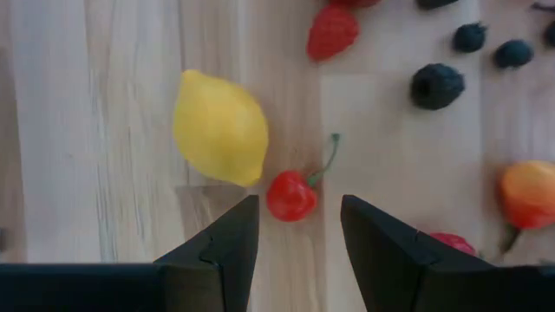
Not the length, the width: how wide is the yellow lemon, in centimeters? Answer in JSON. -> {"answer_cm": 4.3}
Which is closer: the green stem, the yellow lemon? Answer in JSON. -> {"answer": "yellow lemon"}
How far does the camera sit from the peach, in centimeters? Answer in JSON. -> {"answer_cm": 13.0}
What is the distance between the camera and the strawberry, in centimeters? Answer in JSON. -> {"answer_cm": 13.6}
